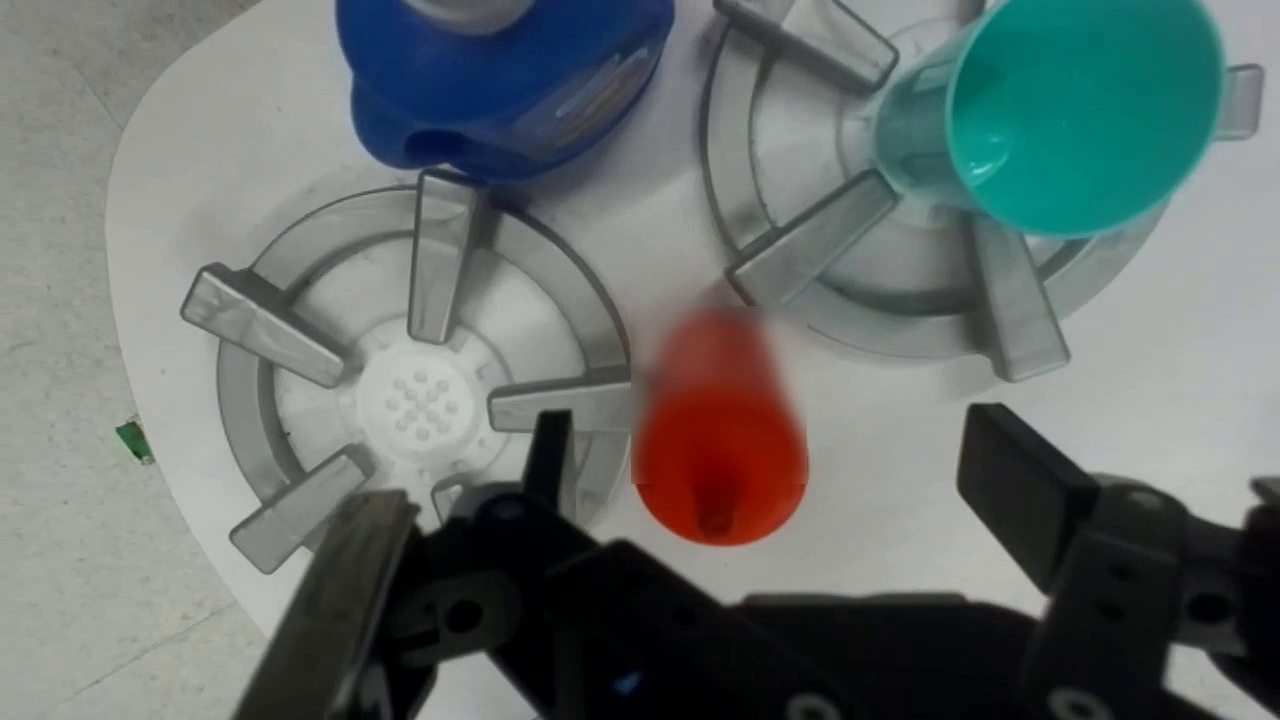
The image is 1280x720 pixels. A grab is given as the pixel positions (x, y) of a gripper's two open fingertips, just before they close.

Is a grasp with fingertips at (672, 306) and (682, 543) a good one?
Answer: Yes

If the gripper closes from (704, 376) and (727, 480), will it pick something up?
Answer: No

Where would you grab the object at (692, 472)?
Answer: [[586, 439], [841, 417]]

